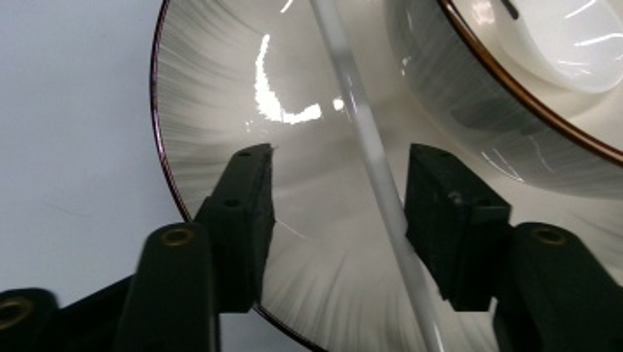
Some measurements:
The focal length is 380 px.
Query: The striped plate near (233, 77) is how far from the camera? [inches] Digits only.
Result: 5.1
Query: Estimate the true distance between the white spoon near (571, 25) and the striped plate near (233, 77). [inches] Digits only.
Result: 4.3
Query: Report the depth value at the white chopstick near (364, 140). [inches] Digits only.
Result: 4.9
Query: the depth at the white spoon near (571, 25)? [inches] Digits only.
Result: 4.6
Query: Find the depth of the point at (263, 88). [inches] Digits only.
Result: 5.2
